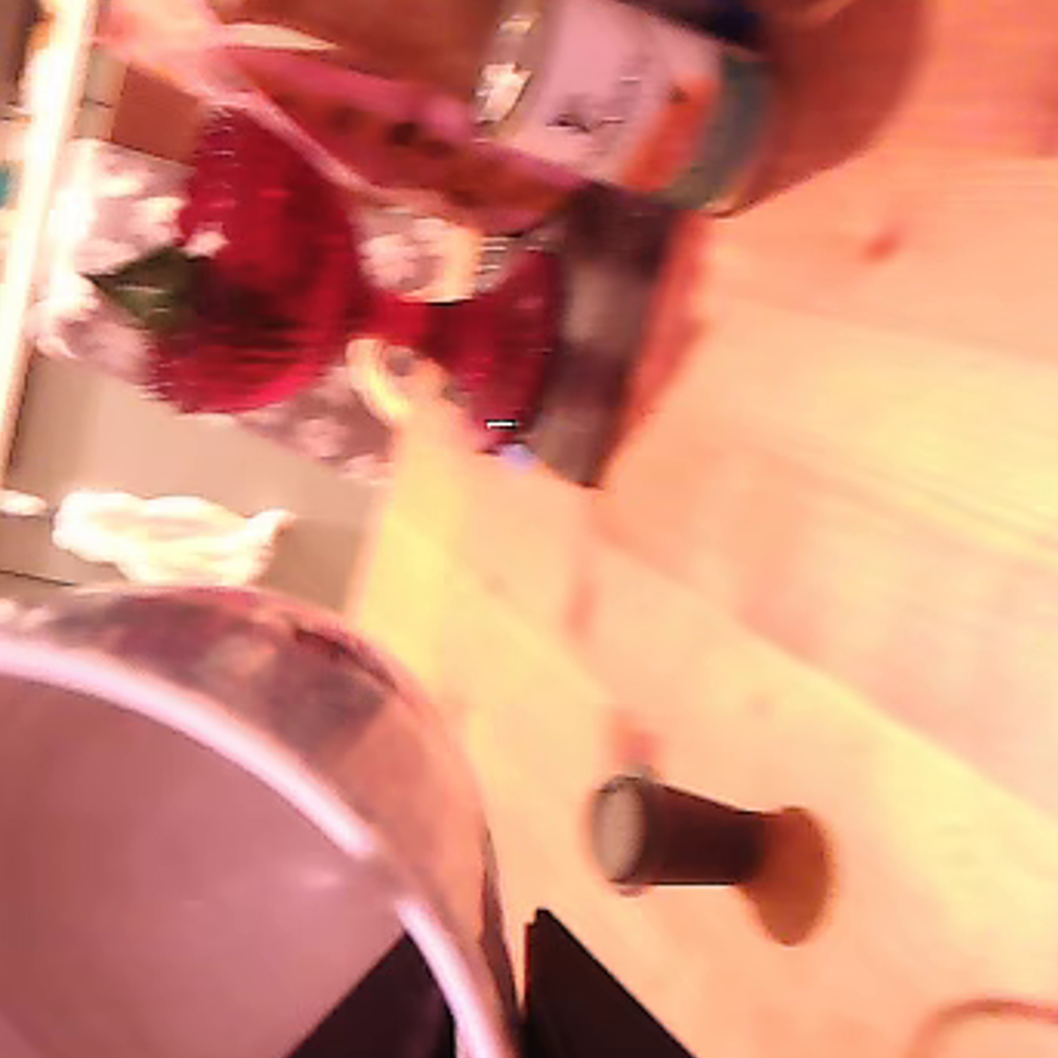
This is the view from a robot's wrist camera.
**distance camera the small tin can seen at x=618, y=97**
43.3 centimeters.

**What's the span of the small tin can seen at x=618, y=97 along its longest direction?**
9.3 centimeters.

